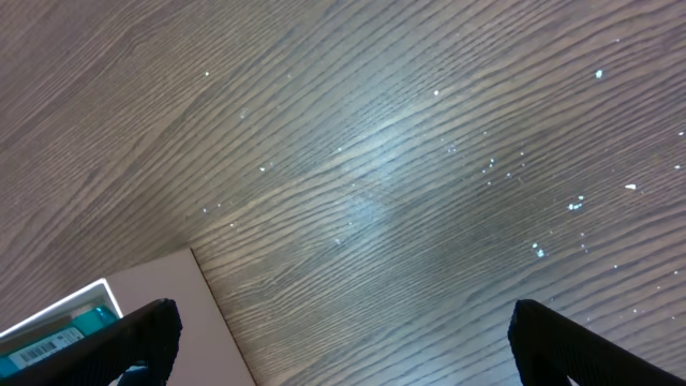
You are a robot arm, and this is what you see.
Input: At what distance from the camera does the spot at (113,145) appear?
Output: 0.372 metres
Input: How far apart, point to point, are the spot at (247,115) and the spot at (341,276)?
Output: 0.177 metres
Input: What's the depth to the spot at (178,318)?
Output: 0.096 metres
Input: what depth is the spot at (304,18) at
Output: 0.316 metres
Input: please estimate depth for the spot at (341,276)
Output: 0.324 metres
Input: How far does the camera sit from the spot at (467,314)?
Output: 0.300 metres
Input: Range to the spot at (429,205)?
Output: 0.302 metres
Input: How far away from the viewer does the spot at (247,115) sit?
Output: 0.335 metres
